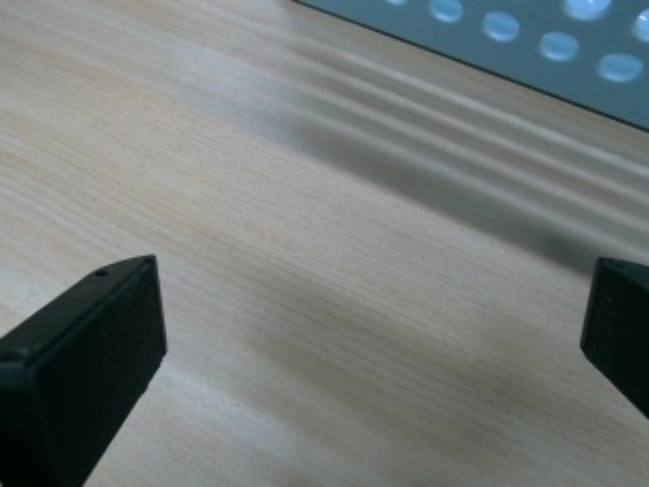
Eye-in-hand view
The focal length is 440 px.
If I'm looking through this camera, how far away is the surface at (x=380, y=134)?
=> about 13.3 cm
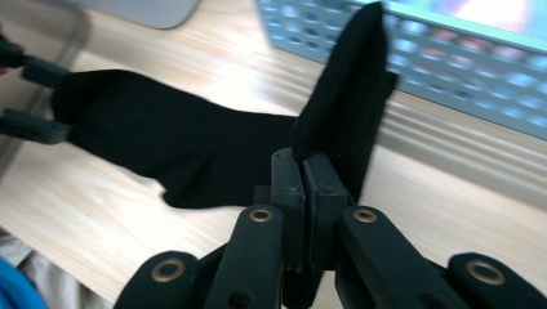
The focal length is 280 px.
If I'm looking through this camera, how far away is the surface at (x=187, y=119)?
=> about 23.1 cm
